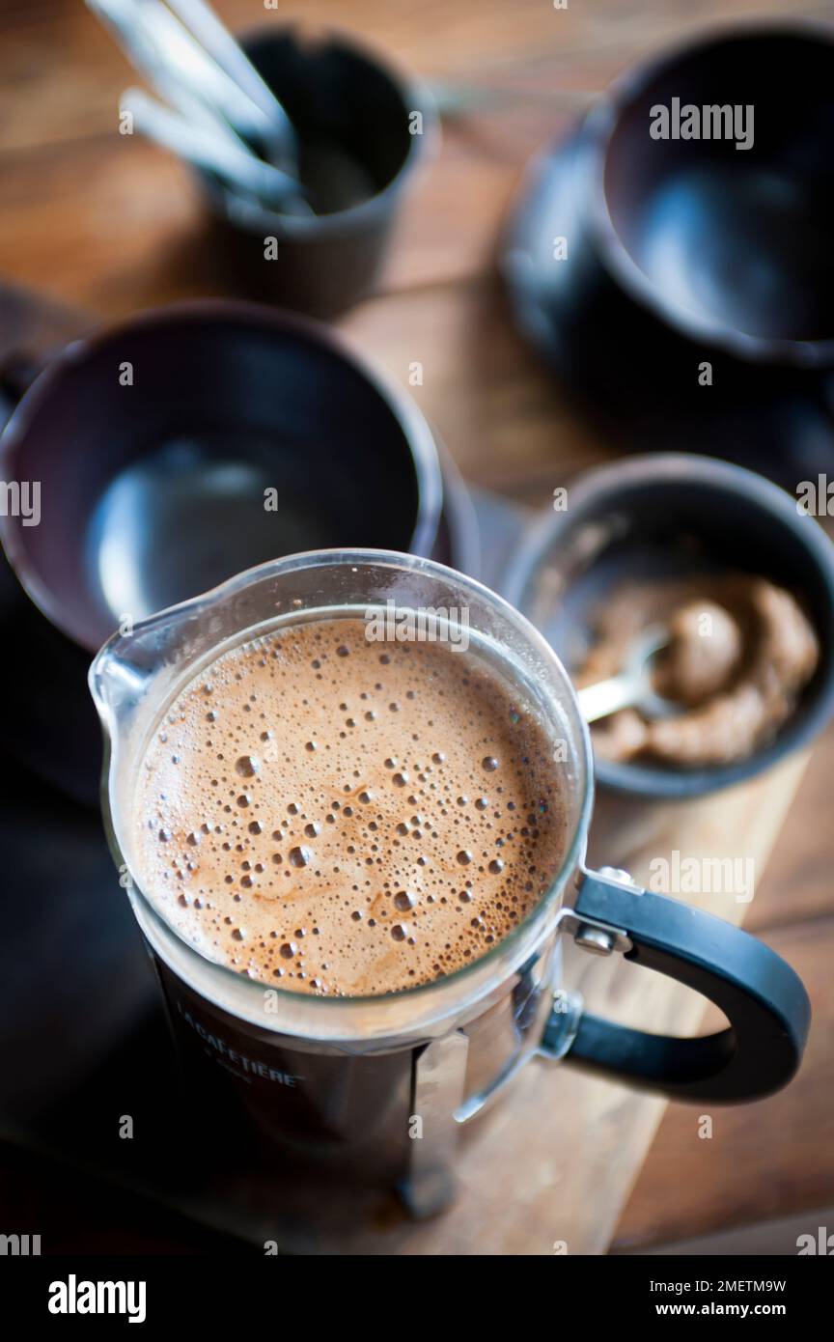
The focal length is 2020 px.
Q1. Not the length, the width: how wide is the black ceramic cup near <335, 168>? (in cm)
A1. 8.5 cm

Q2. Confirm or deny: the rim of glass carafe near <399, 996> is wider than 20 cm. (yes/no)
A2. No

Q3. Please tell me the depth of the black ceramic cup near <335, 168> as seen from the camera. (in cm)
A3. 65.2 cm

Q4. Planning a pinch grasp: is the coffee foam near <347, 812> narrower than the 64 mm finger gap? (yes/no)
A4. No

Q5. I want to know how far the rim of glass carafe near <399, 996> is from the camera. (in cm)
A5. 39.0 cm

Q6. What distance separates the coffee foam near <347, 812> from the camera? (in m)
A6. 0.435 m

